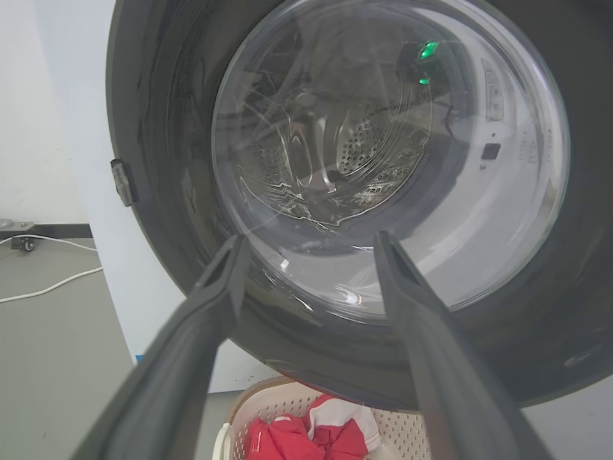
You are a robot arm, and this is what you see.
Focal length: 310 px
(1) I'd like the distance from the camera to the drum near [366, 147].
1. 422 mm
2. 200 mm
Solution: 1
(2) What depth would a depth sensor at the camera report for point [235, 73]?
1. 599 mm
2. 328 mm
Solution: 2
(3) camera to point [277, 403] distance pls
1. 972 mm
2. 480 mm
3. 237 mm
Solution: 2
